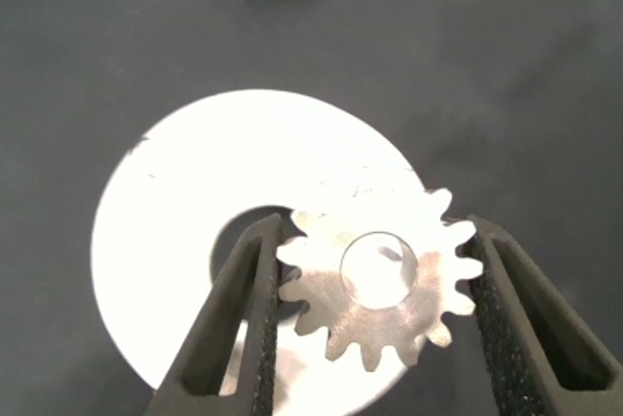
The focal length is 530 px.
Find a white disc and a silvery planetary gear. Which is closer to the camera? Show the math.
White disc: at (256, 149), depth ≈ 21.2 cm
Silvery planetary gear: at (375, 258), depth ≈ 10.9 cm
Compare the depths: 10.9 < 21.2
Closer: silvery planetary gear
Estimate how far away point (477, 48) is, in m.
0.215
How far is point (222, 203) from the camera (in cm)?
21.3
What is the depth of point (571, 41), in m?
0.215
